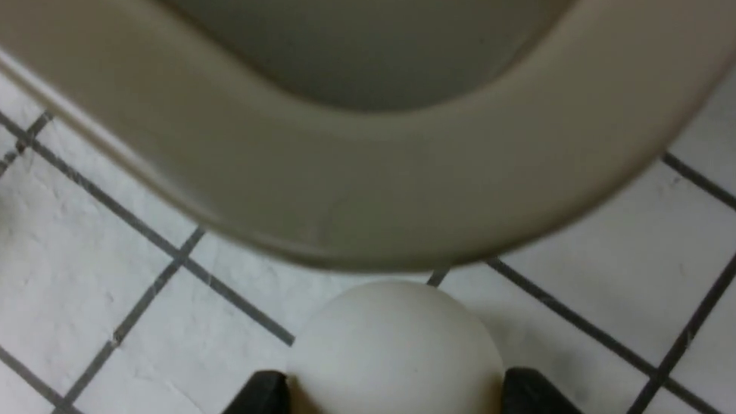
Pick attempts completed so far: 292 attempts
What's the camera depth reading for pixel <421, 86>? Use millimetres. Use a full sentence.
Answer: Along the camera's viewing axis, pixel <421, 86> is 156 mm out.
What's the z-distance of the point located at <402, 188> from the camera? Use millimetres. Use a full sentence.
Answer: By my estimate, the point located at <402, 188> is 61 mm from the camera.
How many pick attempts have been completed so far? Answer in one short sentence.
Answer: So far, 292 pick attempts have been completed.
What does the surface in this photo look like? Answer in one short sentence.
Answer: It is a white surface with a grid of dark lines.
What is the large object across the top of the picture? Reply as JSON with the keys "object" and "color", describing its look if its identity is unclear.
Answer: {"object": "smooth object with a thick, rounded rim", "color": "greyish beige"}
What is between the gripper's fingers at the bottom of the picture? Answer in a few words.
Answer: A smooth, rounded white object
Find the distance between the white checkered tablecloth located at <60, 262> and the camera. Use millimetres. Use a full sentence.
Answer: The camera is separated from the white checkered tablecloth located at <60, 262> by 154 mm.
